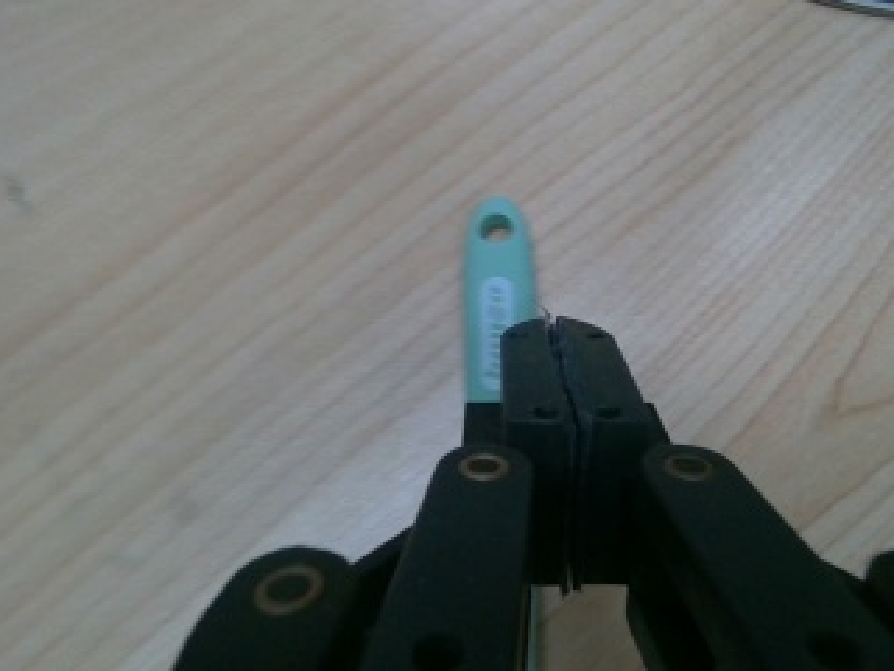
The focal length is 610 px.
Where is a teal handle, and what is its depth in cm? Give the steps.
Position in the image: (498, 258)
Edge pixels: (465, 299), (535, 299)
Size in pixels = 535 - 465 = 70 px
True size: about 1.5 cm
Distance = focal length * true size / size in pixels = 610 * 1.5 / 70 = 13.1 cm
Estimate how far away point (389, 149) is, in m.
0.15
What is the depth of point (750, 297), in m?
0.13
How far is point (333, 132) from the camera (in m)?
0.15
